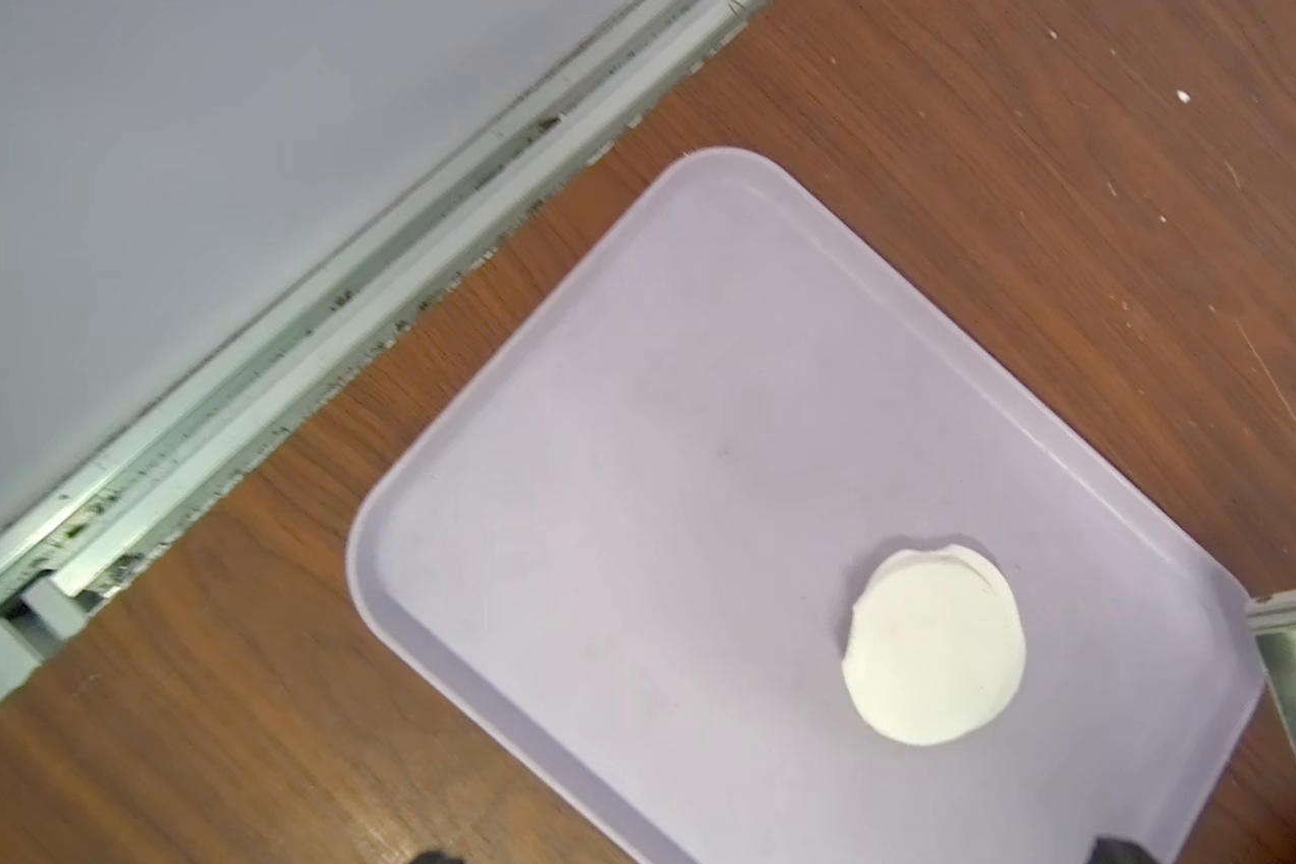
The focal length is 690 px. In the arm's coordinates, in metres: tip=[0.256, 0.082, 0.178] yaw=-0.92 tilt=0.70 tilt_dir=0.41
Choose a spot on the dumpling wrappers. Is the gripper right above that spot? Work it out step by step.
Dumpling wrappers: pixel (934, 645)
Going straight down, the gripper lands at: (654, 706)
Gap right in the picture ~ 0.108 m
Gap up in the picture ~ 0.020 m
Picture right, in the arm's axes = (cos(yaw), sin(yaw)) = (cos(-0.92), sin(-0.92)) = (0.606, -0.796)
Picture up, in the arm's axes = (-sin(yaw), cos(yaw)) = (0.796, 0.606)
Move = gap right * picture right + gap up * picture up = 0.108 * (0.606, -0.796) + 0.020 * (0.796, 0.606) = (0.081, -0.074) m
Goal = tip + move = (0.256, 0.082) + (0.081, -0.074) = (0.337, 0.008) m
Length of the move = sqrt(0.081**2 + (-0.074)**2) = 0.110 m
Lined up (within 0.02 m)? 0.110 >= 0.02, so no
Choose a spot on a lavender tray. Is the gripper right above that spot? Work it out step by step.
Lavender tray: pixel (610, 451)
Going straight down, the gripper lands at: (654, 706)
Gap right in the picture ~ -0.019 m
Gap up in the picture ~ 0.090 m
Picture right, in the arm's axes = (cos(yaw), sin(yaw)) = (cos(-0.92), sin(-0.92)) = (0.606, -0.796)
Picture up, in the arm's axes = (-sin(yaw), cos(yaw)) = (0.796, 0.606)
Move = gap right * picture right + gap up * picture up = -0.019 * (0.606, -0.796) + 0.090 * (0.796, 0.606) = (0.060, 0.070) m
Goal = tip + move = (0.256, 0.082) + (0.060, 0.070) = (0.316, 0.152) m
Length of the move = sqrt(0.060**2 + 0.070**2) = 0.092 m
Lined up (within 0.02 m)? 0.092 >= 0.02, so no
